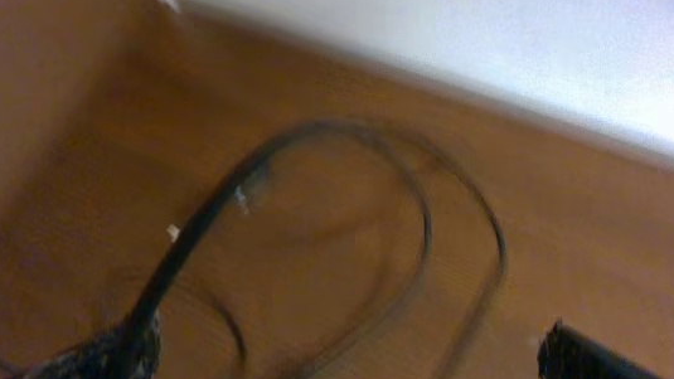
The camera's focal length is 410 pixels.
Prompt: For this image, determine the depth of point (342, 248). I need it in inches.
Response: 11.5 inches

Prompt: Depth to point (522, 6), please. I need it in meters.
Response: 0.241 meters

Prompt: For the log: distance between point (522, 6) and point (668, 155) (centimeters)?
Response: 15.6 centimeters

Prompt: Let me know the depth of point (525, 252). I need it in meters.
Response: 0.271 meters

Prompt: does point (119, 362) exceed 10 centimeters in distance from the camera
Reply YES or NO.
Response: NO

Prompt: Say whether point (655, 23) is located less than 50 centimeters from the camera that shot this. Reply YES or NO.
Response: YES

